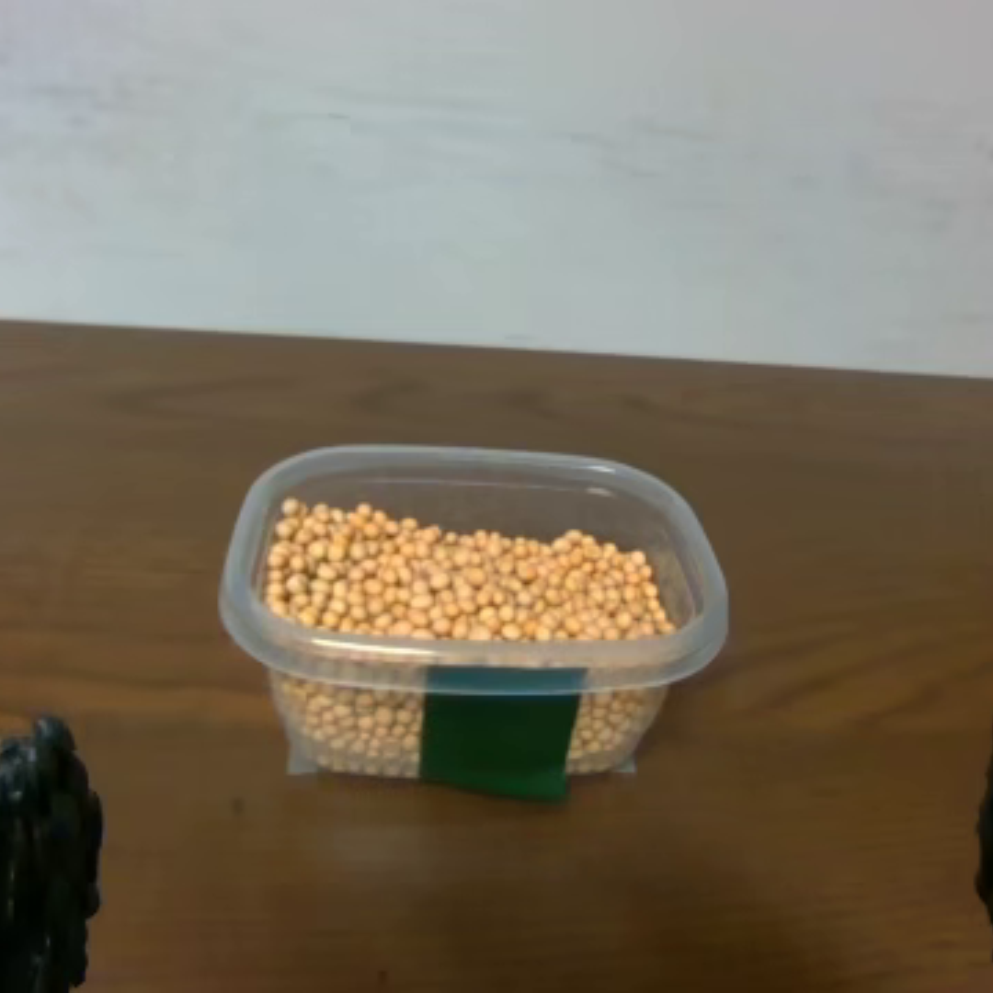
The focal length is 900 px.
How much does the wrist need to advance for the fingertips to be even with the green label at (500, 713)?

around 5.7 inches

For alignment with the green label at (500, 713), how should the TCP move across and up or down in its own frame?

left by 0.3 inches and down by 4.0 inches

